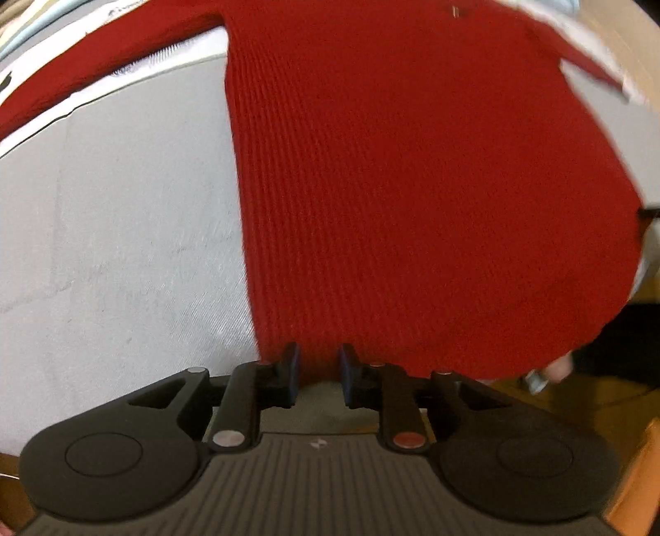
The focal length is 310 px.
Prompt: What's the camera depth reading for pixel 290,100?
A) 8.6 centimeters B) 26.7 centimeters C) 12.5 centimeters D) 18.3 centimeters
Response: D

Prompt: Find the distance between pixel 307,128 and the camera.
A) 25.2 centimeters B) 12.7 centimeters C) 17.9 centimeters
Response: C

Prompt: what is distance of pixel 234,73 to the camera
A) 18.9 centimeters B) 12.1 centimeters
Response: A

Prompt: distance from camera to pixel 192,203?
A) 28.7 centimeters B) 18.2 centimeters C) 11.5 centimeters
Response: B

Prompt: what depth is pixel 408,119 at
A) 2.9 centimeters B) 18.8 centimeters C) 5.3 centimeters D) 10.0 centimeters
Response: B

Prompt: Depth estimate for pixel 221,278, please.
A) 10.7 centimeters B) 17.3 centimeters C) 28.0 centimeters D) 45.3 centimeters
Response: B

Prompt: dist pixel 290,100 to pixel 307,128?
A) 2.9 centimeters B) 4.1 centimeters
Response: A

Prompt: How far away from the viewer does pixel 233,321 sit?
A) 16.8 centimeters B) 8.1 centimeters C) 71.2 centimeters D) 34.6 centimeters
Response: A

